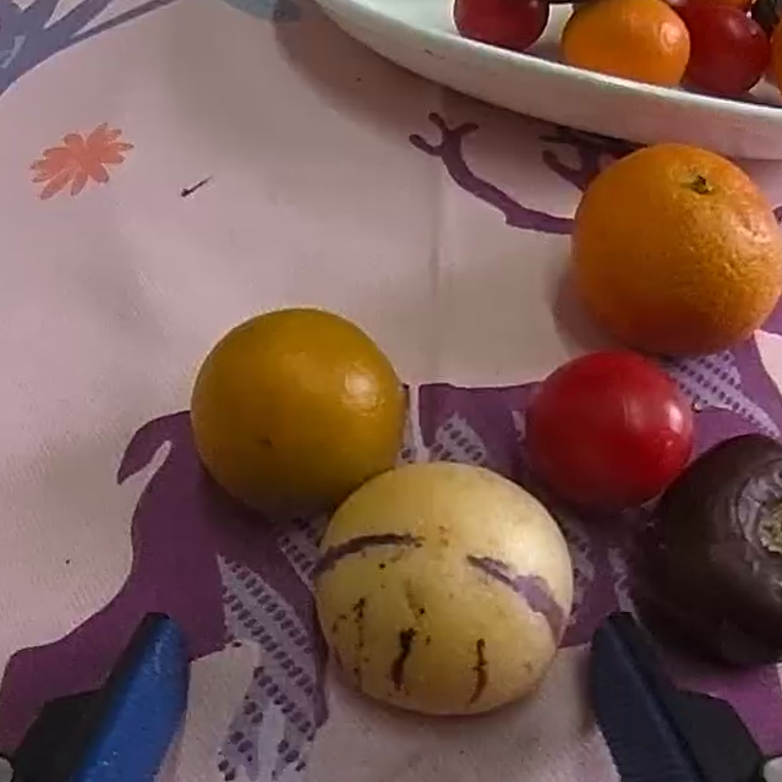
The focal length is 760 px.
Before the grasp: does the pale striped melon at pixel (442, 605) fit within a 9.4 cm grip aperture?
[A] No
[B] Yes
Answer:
[B]
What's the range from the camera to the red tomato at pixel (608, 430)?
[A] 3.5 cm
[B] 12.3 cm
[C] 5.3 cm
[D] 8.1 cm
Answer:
[B]
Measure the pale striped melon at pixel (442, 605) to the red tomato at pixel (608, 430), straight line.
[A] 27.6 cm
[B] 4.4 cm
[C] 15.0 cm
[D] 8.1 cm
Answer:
[B]
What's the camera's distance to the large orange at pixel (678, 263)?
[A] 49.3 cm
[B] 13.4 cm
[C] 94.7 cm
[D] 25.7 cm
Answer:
[B]
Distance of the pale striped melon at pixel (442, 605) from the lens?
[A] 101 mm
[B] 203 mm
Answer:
[A]
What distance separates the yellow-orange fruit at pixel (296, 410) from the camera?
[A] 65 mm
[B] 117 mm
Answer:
[B]
